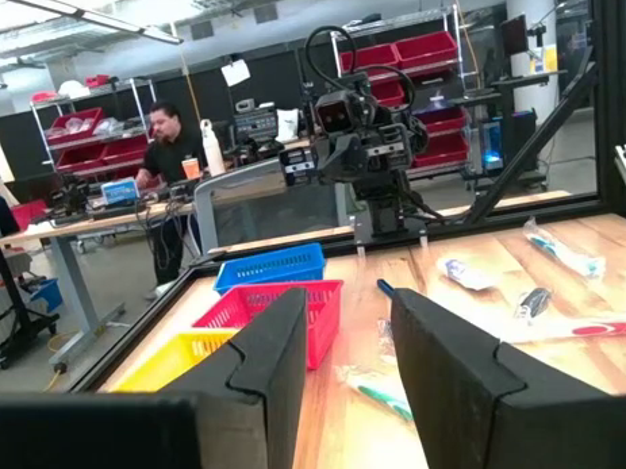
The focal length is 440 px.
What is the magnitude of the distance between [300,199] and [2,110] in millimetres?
4681

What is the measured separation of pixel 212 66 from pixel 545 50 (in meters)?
3.070

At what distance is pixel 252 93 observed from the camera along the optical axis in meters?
4.624

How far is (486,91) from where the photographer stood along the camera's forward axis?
3.561 m

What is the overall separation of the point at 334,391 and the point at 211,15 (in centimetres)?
458.0

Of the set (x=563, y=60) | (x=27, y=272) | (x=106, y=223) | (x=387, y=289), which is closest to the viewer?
(x=387, y=289)

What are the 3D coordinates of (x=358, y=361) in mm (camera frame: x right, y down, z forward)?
(47, 131, 451)

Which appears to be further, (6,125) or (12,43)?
(6,125)

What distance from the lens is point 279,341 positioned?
77 mm

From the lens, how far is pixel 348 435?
35.2 cm

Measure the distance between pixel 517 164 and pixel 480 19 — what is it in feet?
12.758

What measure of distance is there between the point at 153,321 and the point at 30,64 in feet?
16.363

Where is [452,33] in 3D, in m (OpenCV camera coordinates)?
(1.304, -1.886, 4.081)

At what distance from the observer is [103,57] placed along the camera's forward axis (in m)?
4.513

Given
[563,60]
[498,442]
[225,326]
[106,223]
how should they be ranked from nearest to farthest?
[498,442] → [225,326] → [106,223] → [563,60]

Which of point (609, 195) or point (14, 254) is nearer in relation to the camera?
point (609, 195)

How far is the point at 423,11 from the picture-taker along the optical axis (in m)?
4.195

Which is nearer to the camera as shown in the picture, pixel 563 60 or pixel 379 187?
pixel 379 187

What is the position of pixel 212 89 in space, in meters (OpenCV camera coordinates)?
(-1.058, -1.530, 4.622)

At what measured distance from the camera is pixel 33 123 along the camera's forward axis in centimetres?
474.1

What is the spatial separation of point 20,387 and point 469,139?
3.788m

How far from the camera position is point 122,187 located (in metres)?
2.367

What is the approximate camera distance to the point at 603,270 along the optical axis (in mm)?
524
